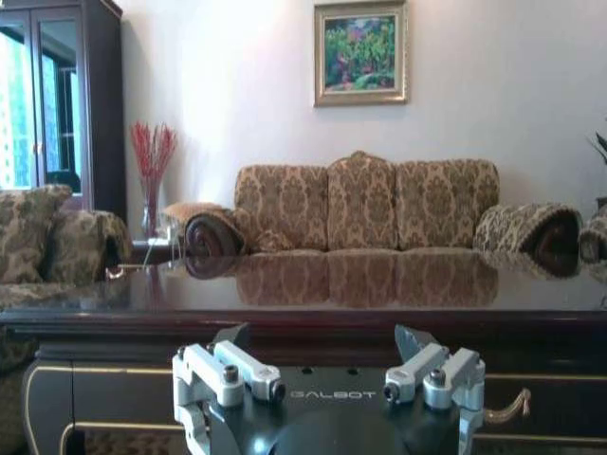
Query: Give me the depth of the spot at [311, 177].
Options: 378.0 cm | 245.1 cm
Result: 245.1 cm
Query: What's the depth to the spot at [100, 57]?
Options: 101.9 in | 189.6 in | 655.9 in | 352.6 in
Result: 101.9 in
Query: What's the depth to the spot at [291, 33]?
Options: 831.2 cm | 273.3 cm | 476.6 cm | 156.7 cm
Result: 273.3 cm
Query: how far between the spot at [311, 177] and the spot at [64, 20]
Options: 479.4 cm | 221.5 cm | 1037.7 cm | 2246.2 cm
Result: 221.5 cm
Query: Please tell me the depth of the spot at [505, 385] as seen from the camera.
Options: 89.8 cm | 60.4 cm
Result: 60.4 cm
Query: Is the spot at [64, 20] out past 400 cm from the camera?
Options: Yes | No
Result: No
